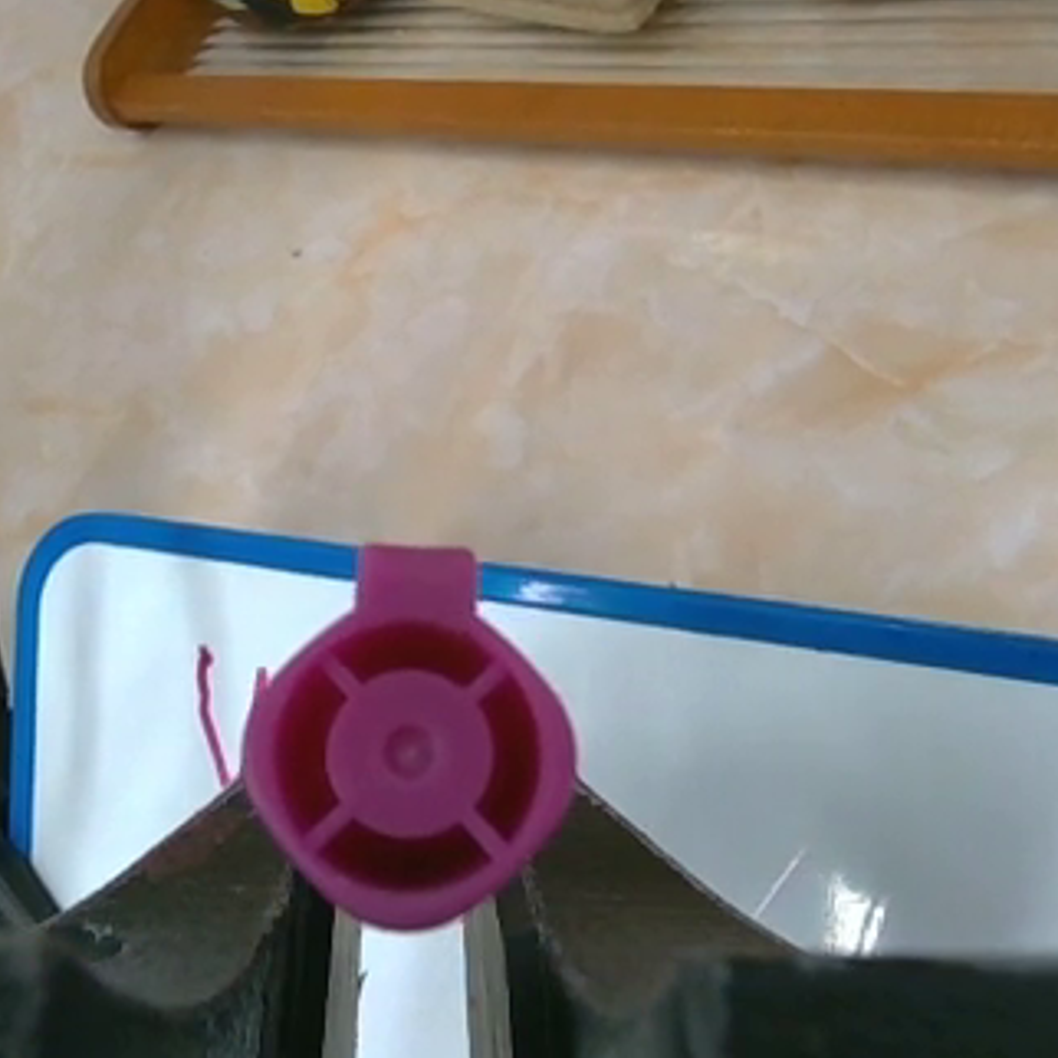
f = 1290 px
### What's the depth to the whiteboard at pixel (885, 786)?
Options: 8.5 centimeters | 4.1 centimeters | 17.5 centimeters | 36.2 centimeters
17.5 centimeters

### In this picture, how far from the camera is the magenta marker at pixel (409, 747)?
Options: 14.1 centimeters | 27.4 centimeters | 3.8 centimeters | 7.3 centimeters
7.3 centimeters

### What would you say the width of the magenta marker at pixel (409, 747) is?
1.7 centimeters

